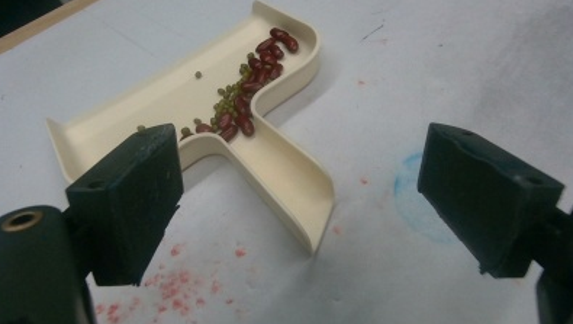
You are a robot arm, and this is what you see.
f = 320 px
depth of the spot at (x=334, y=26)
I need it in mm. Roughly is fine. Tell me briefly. 237 mm from the camera.
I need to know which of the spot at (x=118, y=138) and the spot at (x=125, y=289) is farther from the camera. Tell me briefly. I'd go with the spot at (x=118, y=138).
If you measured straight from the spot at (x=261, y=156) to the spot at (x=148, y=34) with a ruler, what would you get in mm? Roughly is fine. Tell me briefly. roughly 186 mm
